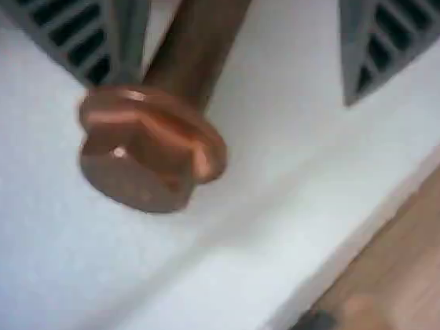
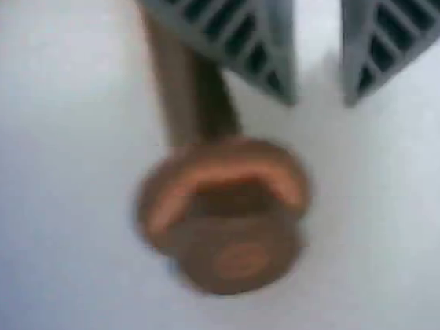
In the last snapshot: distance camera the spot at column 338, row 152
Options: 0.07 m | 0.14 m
0.14 m

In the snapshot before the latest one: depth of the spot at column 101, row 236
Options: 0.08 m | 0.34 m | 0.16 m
0.16 m

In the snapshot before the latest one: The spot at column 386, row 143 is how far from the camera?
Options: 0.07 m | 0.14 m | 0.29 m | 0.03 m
0.14 m

